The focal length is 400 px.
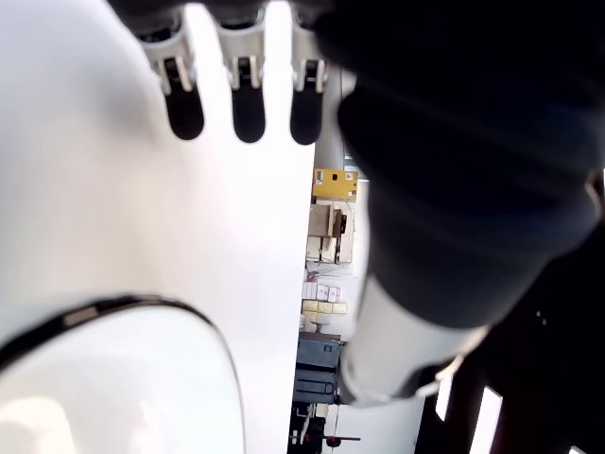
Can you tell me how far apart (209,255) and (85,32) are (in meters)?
0.122

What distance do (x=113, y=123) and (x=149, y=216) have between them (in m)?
0.035

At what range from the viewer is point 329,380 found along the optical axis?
3212 mm

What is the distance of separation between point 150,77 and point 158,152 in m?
0.025

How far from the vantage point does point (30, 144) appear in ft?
0.203

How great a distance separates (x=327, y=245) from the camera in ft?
11.593

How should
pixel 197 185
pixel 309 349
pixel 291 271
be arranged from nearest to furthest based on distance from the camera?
pixel 197 185 → pixel 291 271 → pixel 309 349

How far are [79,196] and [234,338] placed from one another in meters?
0.170

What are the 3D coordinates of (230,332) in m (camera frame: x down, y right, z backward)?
(0.058, -0.041, -0.224)

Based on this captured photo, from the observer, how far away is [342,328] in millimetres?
3694

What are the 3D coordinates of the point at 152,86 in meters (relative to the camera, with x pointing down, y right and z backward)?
(-0.046, -0.046, -0.110)

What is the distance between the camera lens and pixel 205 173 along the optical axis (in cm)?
16.5

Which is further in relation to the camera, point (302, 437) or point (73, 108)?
point (302, 437)

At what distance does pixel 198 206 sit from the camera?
16.1 cm

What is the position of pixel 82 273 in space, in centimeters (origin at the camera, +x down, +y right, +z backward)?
(1.0, -5.2, -8.3)

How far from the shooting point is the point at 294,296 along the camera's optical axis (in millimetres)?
514

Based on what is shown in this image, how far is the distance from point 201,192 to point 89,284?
0.083 meters

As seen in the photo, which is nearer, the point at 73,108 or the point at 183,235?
the point at 73,108

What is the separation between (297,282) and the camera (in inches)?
20.40

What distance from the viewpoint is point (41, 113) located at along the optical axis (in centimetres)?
6.3

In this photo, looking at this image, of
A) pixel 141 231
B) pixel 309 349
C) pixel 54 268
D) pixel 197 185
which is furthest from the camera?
pixel 309 349

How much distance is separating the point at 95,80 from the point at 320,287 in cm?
374.7

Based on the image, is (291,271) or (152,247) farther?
(291,271)
